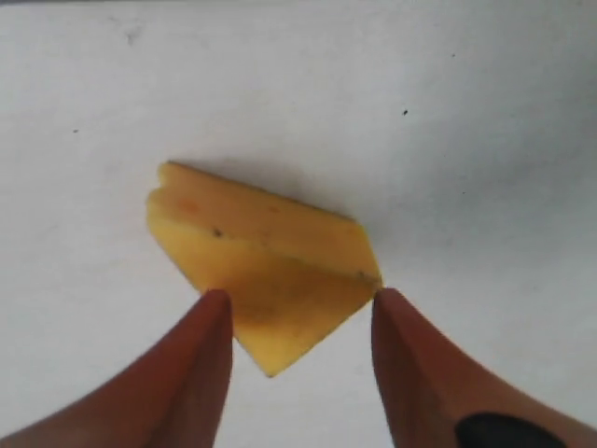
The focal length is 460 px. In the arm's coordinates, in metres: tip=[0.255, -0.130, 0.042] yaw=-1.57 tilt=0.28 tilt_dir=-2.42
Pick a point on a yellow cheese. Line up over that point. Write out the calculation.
Yellow cheese: at (295, 265)
Going straight down, the gripper lands at: (295, 296)
Offset right in the image ~ 0.000 m
Offset up in the image ~ 0.010 m
Image right, in the arm's axes = (cos(yaw), sin(yaw)) = (cos(-1.57), sin(-1.57)) = (0.001, -1.000)
Image up, in the arm's axes = (-sin(yaw), cos(yaw)) = (1.000, 0.001)
Move = offset right * image right + offset up * image up = 0.000 * (0.001, -1.000) + 0.010 * (1.000, 0.001) = (0.010, 0.000) m
Goal = tip + move = (0.255, -0.130) + (0.010, 0.000) = (0.265, -0.130) m
Length of the move = sqrt(0.010**2 + 0.000**2) = 0.010 m
Lined up before moving (within 0.02 m)? 0.010 < 0.02, so yes
